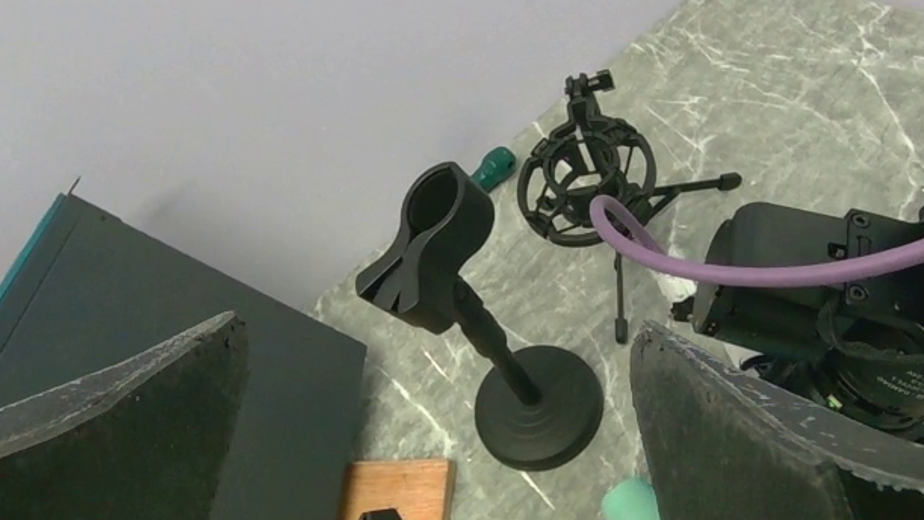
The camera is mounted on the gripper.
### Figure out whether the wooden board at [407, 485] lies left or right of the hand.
Pretty sure it's left.

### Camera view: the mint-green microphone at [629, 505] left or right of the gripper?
Right, that's it.

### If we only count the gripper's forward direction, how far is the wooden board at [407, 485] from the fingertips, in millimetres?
It's 110mm.

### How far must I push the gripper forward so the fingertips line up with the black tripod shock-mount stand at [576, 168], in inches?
Close to 10.3in.

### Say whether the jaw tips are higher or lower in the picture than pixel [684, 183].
The jaw tips are lower in the picture.

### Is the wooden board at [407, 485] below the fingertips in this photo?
Yes.

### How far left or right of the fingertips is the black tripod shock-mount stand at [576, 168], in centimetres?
About 8.3cm to the right.

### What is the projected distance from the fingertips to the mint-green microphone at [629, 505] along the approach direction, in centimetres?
Roughly 6.4cm ahead of the tips.

